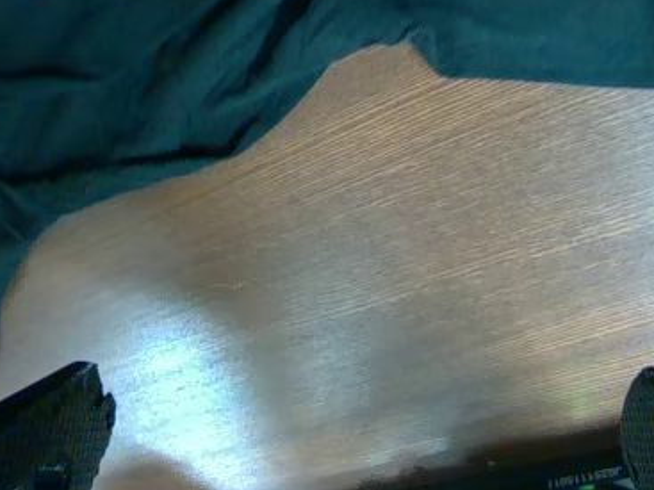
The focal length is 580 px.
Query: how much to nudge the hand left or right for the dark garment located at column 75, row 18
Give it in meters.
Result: left: 0.166 metres
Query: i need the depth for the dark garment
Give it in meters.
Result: 0.326 metres
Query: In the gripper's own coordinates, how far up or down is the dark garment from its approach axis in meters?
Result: up: 0.021 metres
